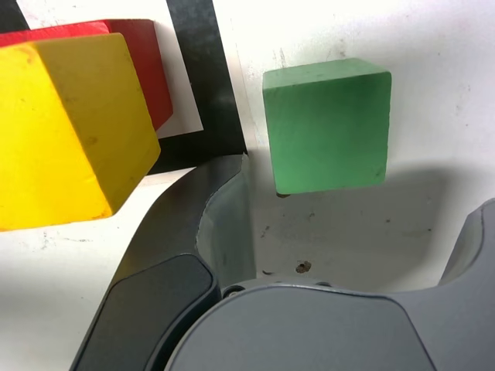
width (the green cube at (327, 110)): 4.0 cm
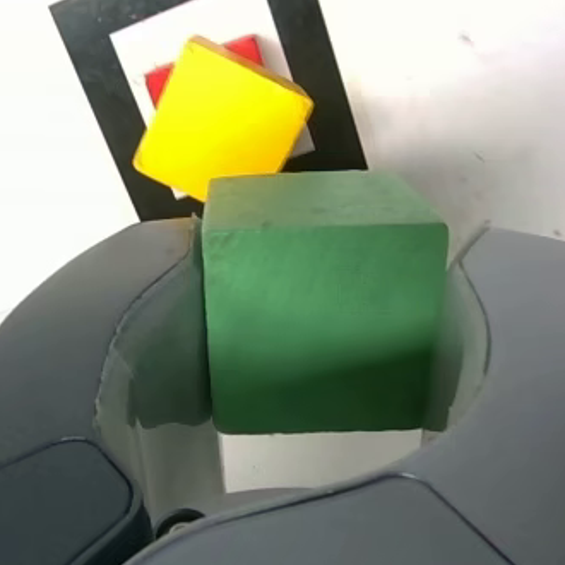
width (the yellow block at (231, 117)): 4.1 cm
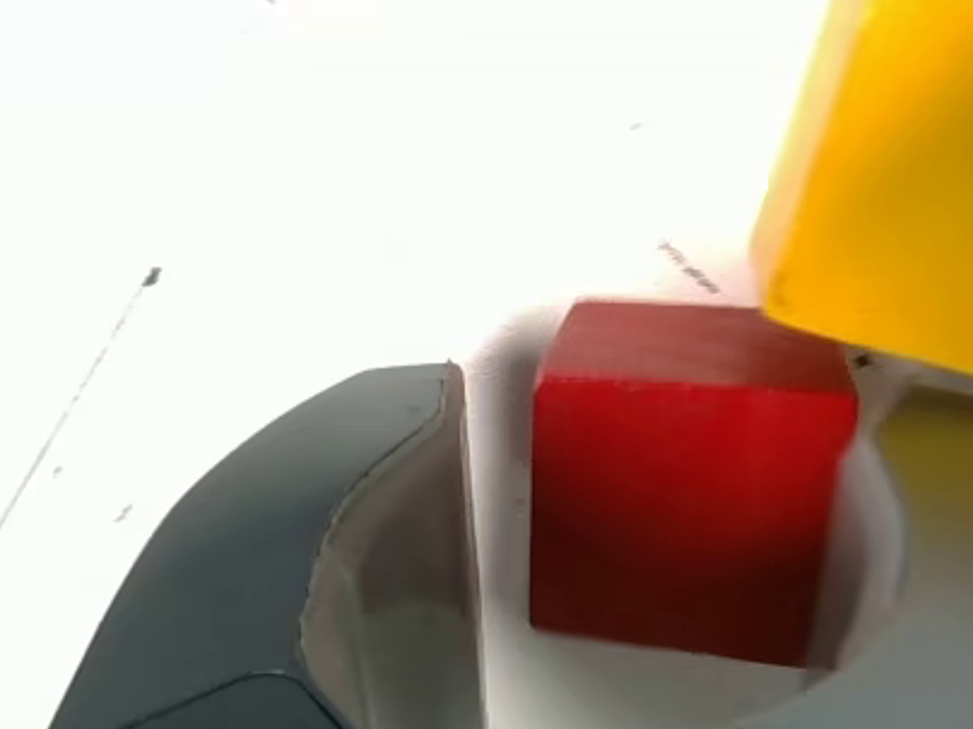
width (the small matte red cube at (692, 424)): 3.7 cm
